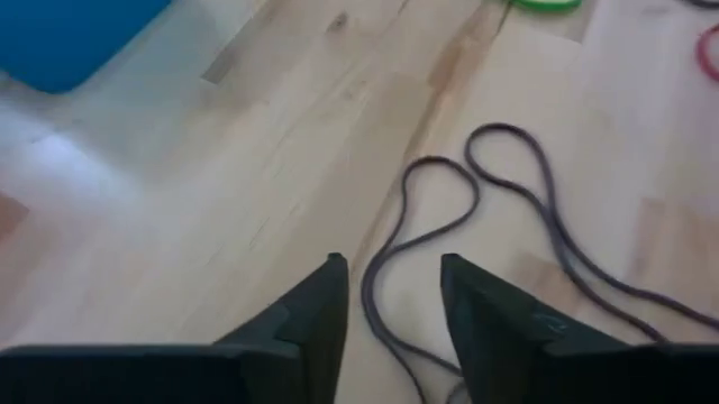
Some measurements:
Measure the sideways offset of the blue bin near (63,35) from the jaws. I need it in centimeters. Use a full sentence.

The side offset from the fingertips to the blue bin works out to 15.2 cm to the left.

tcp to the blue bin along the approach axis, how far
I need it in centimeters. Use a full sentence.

The forward distance from the fingertips along the gripper's pointing direction to the blue bin is 9.1 cm.

